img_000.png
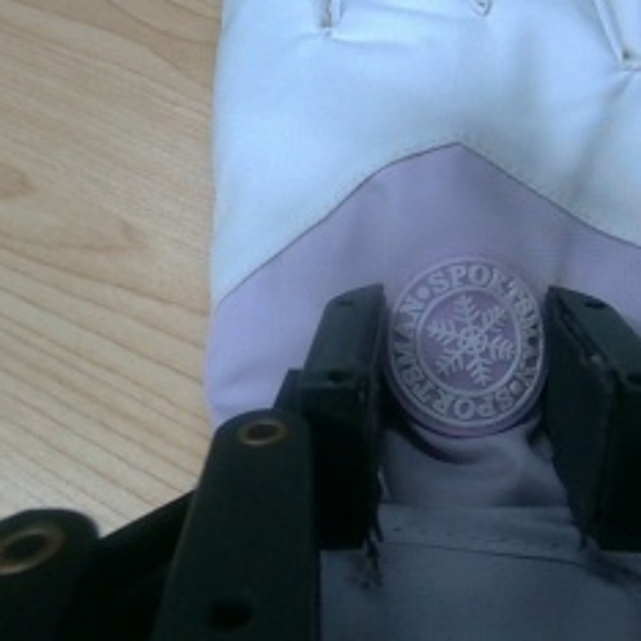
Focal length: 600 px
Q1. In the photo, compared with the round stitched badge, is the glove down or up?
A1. up

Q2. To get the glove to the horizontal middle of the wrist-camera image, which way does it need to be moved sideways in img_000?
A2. left

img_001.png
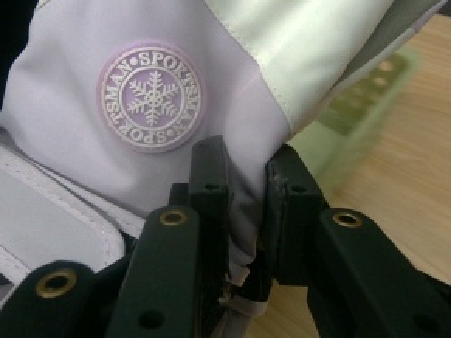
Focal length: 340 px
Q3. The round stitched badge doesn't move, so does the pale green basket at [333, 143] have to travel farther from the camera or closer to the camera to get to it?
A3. closer

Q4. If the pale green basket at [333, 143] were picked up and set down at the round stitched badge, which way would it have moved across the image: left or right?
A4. left

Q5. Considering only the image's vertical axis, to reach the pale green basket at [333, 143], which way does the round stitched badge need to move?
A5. down

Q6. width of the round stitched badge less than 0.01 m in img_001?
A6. no

